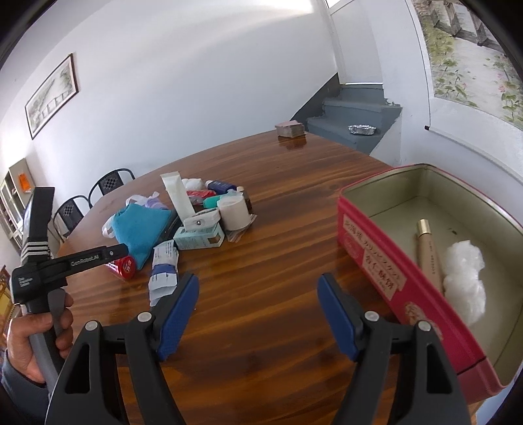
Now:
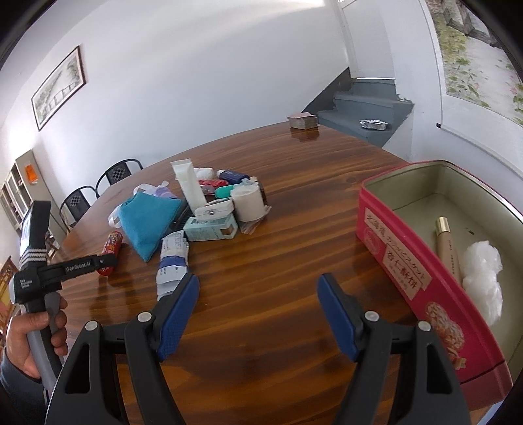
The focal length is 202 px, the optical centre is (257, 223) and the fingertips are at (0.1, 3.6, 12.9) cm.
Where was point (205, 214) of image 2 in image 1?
[193, 224]
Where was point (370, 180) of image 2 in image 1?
[349, 187]
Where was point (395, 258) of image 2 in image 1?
[372, 261]
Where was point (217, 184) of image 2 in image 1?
[205, 195]
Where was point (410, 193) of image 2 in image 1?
[392, 197]
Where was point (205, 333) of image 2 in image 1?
[195, 335]
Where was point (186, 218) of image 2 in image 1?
[176, 228]
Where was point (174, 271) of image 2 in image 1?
[164, 278]
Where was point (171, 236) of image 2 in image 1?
[162, 245]
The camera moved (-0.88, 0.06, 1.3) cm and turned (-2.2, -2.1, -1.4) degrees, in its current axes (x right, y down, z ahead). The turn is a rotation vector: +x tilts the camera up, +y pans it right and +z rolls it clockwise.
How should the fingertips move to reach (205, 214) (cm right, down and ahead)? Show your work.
Match in image 1: (193, 224)
Lens distortion: small
Without the rotation = (193, 224) rotated by (2.2, 2.1, 1.4) degrees = (201, 215)
Shift in x = 201 - 205 = -4 px, too small to triangulate
Depth ~ 21.4 cm
Right of the camera = (x - centre x) * depth / focal length = (205 - 257) * 21.4 / 202 = -5.5 cm
Down from the camera = (y - centre y) * depth / focal length = (214 - 223) * 21.4 / 202 = -1.0 cm
Offset = (right, down, depth) - fingertips = (-5.5, -1.0, 21.4) - (0.1, 3.6, 12.9) = (-5.6, -4.6, 8.5) cm
Between the fingers? no
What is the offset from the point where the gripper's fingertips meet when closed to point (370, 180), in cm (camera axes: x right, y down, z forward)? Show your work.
Match in image 1: (349, 187)
Lens distortion: too large to triangulate
Depth ~ 17.6 cm
Right of the camera ~ 11.3 cm
Down from the camera ~ -4.3 cm
Offset = (right, down, depth) - fingertips = (11.3, -4.3, 17.6) - (0.1, 3.6, 12.9) = (11.2, -7.9, 4.7) cm
Between the fingers? no
